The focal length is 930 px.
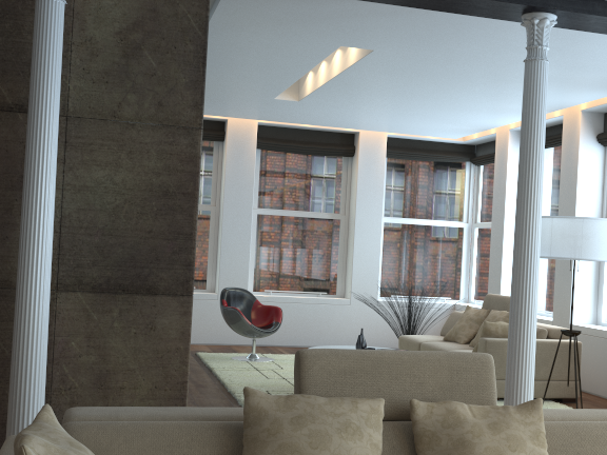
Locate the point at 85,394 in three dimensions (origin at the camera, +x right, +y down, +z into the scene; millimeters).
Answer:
(-1255, 970, 5527)

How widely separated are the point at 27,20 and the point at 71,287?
5.04 ft

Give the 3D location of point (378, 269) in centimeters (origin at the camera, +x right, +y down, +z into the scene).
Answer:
(105, 58, 1297)

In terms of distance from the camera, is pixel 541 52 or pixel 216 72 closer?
pixel 541 52

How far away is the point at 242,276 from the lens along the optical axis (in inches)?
495

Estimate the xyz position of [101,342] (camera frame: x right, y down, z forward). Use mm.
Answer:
(-1169, 673, 5549)

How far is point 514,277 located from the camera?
585 cm

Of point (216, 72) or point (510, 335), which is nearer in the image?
point (510, 335)

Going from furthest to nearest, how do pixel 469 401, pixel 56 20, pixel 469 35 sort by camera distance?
pixel 469 35, pixel 56 20, pixel 469 401

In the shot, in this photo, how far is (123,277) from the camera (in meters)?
5.58

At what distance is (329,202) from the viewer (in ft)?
43.4

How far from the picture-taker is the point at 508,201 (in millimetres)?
11756

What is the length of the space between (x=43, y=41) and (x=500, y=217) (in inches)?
306

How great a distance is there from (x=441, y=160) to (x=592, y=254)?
582 centimetres

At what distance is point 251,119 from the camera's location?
497 inches

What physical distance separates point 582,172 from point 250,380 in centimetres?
420

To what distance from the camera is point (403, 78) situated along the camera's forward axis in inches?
349

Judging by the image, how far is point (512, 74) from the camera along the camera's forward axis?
27.2 ft

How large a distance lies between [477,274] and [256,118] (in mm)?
3888

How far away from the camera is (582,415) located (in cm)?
373

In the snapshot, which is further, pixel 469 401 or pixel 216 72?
pixel 216 72

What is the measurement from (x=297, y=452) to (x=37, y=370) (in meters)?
2.52

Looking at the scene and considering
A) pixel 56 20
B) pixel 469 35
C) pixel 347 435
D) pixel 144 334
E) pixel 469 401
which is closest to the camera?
pixel 347 435
